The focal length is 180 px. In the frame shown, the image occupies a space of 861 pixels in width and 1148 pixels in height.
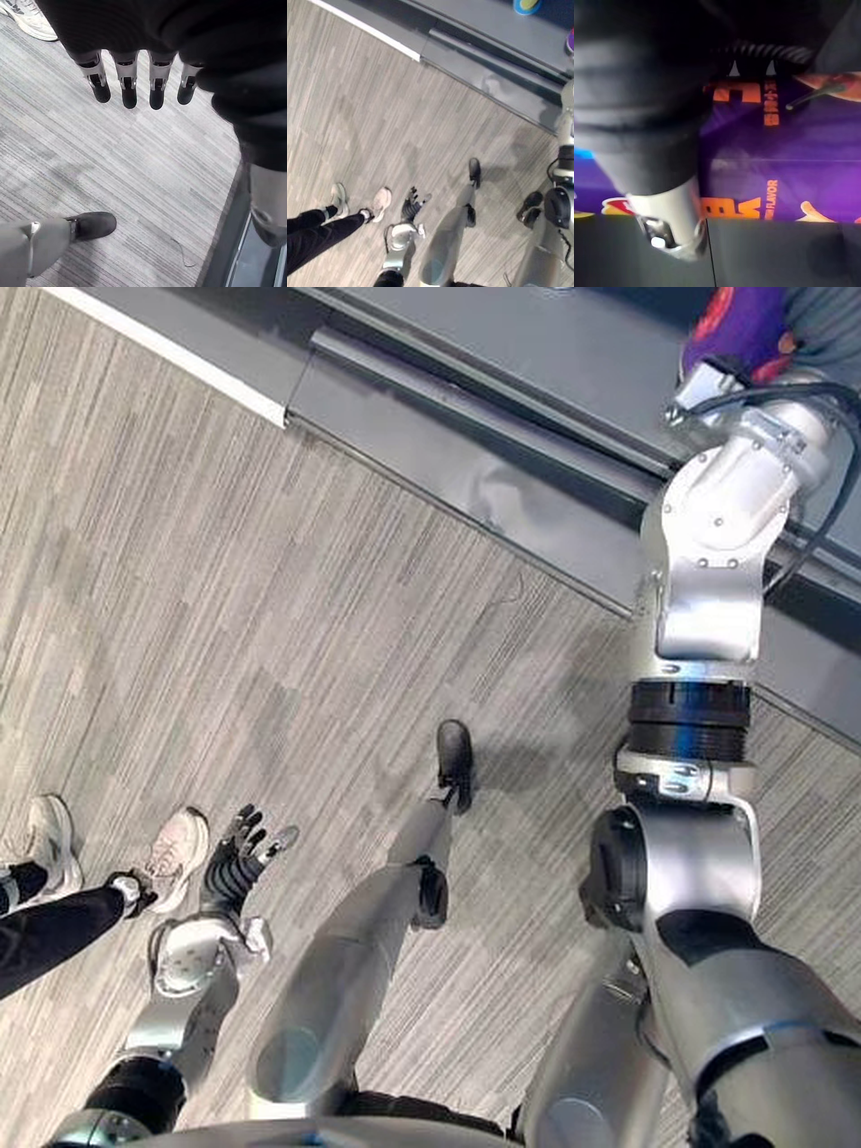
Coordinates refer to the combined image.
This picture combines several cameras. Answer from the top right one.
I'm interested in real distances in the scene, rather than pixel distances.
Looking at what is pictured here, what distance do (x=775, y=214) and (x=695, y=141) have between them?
51 millimetres

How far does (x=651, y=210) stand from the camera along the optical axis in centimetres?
6.5

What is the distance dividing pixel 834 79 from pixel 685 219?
0.09 meters

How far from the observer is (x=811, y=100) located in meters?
0.08

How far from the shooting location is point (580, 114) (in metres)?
0.05

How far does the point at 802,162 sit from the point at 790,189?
12 millimetres

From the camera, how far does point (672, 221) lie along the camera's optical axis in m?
0.07

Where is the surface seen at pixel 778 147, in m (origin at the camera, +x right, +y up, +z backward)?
(0.024, -0.002, -0.071)

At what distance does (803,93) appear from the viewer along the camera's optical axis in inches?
3.07

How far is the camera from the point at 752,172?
0.239 feet

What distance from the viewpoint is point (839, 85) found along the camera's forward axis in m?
0.08

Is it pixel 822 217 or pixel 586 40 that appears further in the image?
pixel 822 217

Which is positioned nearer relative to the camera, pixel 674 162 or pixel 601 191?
pixel 674 162

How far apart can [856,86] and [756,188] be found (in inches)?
2.43

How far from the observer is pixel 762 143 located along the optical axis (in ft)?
0.24

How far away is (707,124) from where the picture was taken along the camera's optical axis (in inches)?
3.00

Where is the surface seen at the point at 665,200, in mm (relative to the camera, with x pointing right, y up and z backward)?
(-18, -20, -63)

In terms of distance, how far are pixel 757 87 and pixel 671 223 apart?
0.07 m

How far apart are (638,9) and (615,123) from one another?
2.8cm

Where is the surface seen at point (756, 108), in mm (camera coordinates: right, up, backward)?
(17, 15, -77)

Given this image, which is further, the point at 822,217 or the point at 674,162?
the point at 822,217
